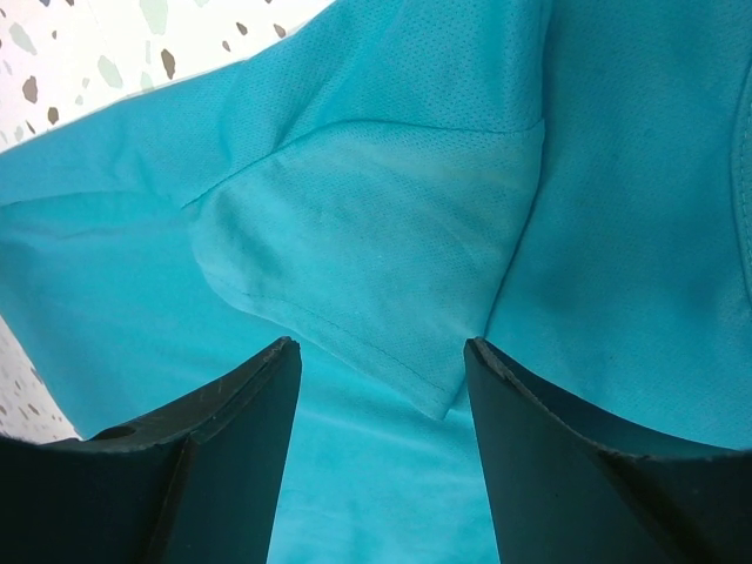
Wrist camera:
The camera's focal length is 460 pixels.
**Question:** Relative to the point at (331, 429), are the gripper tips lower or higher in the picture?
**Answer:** higher

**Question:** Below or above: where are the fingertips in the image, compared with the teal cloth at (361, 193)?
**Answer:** below

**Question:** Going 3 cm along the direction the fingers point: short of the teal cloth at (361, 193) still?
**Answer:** yes

